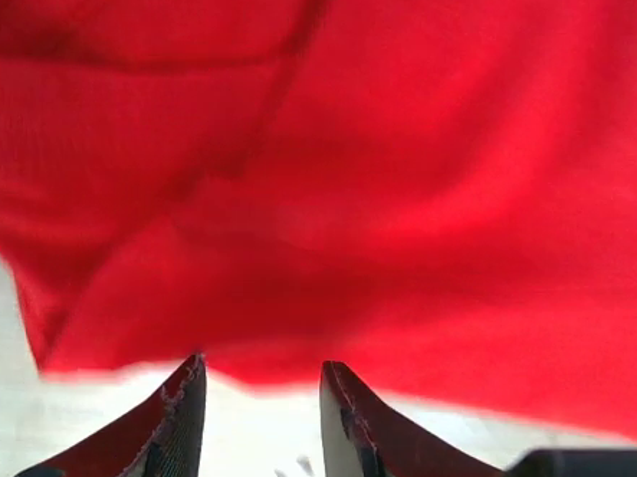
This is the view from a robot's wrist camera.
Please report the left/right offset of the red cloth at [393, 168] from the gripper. right: 1.3 inches
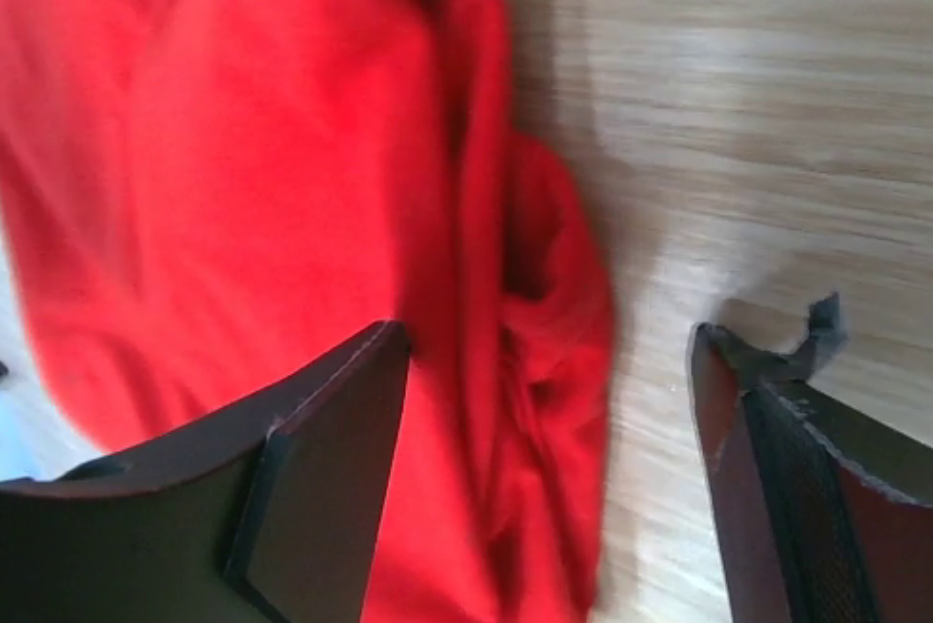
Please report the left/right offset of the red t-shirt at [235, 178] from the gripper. left: 2.9 inches
